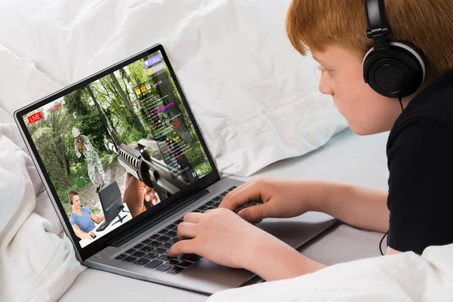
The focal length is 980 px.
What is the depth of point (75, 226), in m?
1.400
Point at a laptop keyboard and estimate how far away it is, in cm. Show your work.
Location: (161, 245)
Edges: (137, 265), (235, 186)
Size in the image = sqrt((235 - 137)^2 + (265 - 186)^2) = 126 px
Actual size: about 17.5 cm
Depth = focal length * actual size / size in the image = 980 * 17.5 / 126 = 136.1 cm
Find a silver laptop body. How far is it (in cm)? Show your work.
Location: (161, 217)
Edges: (53, 94), (254, 282)
Size in the image = sqrt((254 - 53)^2 + (282 - 94)^2) = 275 px
Actual size: about 39.1 cm
Depth = focal length * actual size / size in the image = 980 * 39.1 / 275 = 139.3 cm
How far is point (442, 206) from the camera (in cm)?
109.7
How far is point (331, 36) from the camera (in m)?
1.216
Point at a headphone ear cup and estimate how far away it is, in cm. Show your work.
Location: (395, 71)
Edges: (363, 73), (425, 69)
Size in the image = sqrt((425 - 363)^2 + (73 - 69)^2) = 62 px
Actual size: about 7.3 cm
Depth = focal length * actual size / size in the image = 980 * 7.3 / 62 = 115.4 cm
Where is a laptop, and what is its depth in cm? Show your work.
Location: (130, 158)
Edges: (57, 92), (254, 282)
Size in the image = sqrt((254 - 57)^2 + (282 - 92)^2) = 274 px
Actual size: about 40.4 cm
Depth = focal length * actual size / size in the image = 980 * 40.4 / 274 = 144.5 cm
